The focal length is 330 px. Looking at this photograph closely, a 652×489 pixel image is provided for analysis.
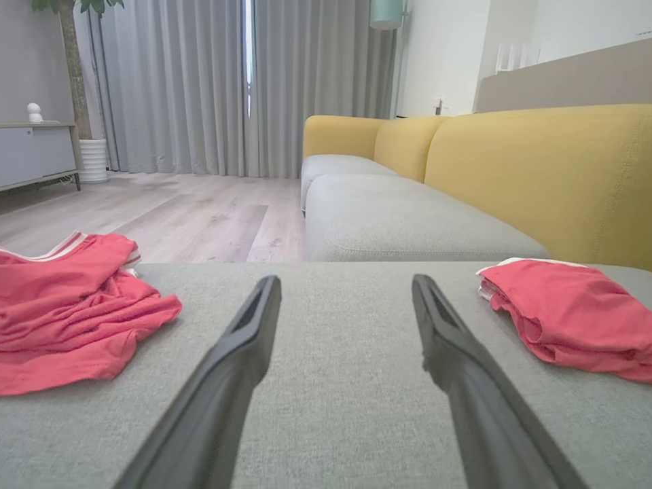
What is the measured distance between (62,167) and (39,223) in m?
0.828

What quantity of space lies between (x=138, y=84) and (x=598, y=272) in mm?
4118

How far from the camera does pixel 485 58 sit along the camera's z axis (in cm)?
176.9

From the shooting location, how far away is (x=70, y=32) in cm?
267.2

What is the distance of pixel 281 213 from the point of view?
2282 millimetres

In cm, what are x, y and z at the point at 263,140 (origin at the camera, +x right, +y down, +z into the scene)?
(-67.0, -112.2, 368.9)

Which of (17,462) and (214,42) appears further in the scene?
(214,42)

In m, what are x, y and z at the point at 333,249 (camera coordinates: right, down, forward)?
(0.017, 0.012, 0.715)

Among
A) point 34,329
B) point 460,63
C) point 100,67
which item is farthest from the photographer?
point 100,67

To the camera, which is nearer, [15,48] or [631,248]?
[631,248]

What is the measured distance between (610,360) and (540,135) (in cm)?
82.9

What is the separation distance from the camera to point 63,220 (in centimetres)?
190.6

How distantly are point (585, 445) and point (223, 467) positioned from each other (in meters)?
0.262

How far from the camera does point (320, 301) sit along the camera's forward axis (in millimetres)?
368

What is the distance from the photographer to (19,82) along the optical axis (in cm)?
244.6

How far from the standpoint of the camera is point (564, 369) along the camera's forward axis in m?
0.269

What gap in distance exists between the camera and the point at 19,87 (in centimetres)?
244.4

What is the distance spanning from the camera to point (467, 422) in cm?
6.3

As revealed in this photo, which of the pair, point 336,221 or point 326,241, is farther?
point 336,221

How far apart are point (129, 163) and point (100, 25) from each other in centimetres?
129.6

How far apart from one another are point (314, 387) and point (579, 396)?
211 mm

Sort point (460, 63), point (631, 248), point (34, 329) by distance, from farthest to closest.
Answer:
point (460, 63)
point (631, 248)
point (34, 329)

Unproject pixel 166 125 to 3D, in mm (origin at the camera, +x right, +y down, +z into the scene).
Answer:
(-1666, -1236, 3575)
